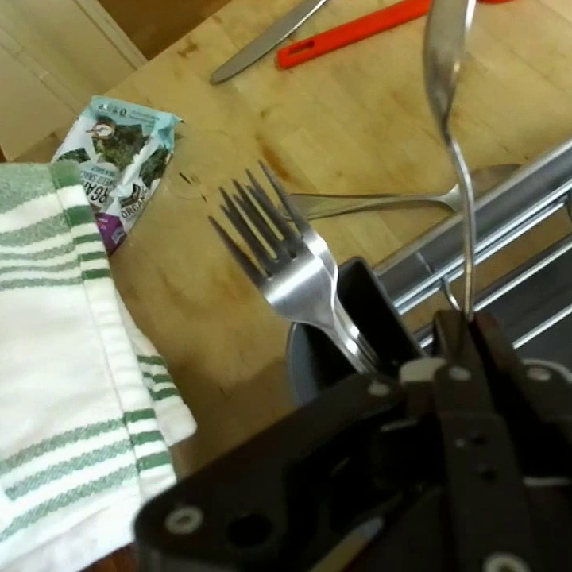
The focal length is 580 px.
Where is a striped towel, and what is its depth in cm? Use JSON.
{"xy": [36, 414], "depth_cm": 24.9}
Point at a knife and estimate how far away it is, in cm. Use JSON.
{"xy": [279, 30], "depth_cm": 52.5}
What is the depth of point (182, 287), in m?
0.456
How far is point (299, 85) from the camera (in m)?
0.499
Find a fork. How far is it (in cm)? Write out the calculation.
Pixel: (293, 271)
Edges: (268, 302), (331, 254)
Apparent size = √((331 - 268)² + (302 - 254)²) = 79 px
Real size ≈ 3.1 cm
Distance = focal length × real size / apparent size = 580 × 3.1 / 79 = 22.8 cm
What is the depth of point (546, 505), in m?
0.090
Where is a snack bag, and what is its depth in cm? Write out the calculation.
Pixel: (120, 140)
Edges: (66, 138), (153, 191)
Apparent size = √((153 - 66)² + (191 - 138)²) = 102 px
Real size ≈ 8.6 cm
Distance = focal length × real size / apparent size = 580 × 8.6 / 102 = 48.9 cm
